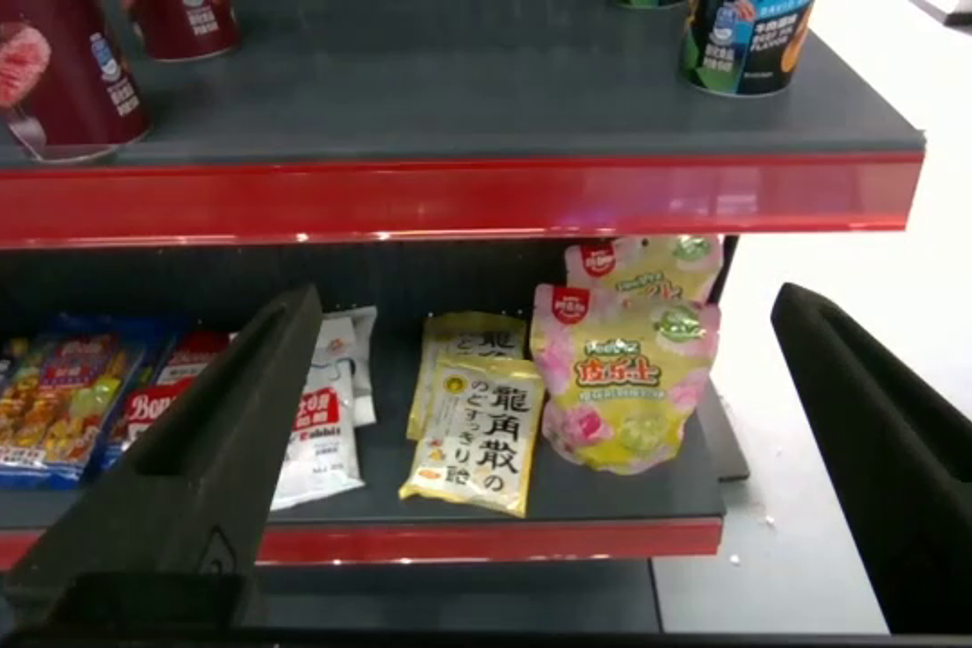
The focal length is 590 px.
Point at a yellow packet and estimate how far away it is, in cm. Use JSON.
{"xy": [477, 432], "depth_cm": 65.0}
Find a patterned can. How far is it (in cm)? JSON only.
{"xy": [744, 42], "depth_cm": 31.4}
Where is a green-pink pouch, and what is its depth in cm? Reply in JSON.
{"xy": [632, 360], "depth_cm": 56.0}
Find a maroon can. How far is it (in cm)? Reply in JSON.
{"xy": [42, 72], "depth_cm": 27.7}
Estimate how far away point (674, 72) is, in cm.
36.0
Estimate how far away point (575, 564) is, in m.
0.993
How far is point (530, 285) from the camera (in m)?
0.770
